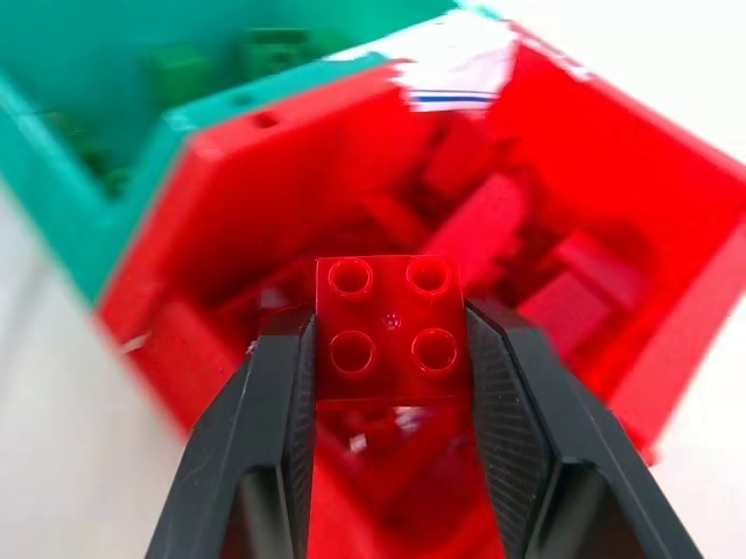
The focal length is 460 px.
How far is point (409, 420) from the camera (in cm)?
11.5
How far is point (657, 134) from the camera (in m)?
0.158
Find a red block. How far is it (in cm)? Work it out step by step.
Pixel: (389, 331)
Edge pixels: (391, 255), (393, 403)
Apparent span = sqrt((393 - 391)**2 + (403 - 255)**2) = 148 px
Actual span ~ 3.0 cm
Distance = focal length * actual span / apparent span = 460 * 3.0 / 148 = 9.3 cm
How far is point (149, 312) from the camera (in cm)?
12.1
